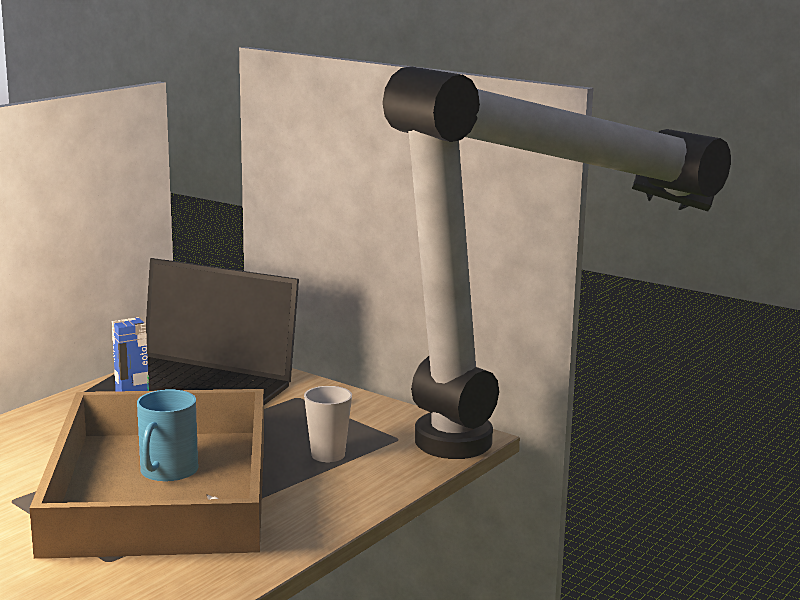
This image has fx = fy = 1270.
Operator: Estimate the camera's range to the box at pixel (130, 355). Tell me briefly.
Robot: Looks like 2.06 meters.
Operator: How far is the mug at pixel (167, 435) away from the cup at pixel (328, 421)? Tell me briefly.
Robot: The distance is about 0.25 meters.
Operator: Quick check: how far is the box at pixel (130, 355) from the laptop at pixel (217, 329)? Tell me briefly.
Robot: Approximately 0.28 meters.
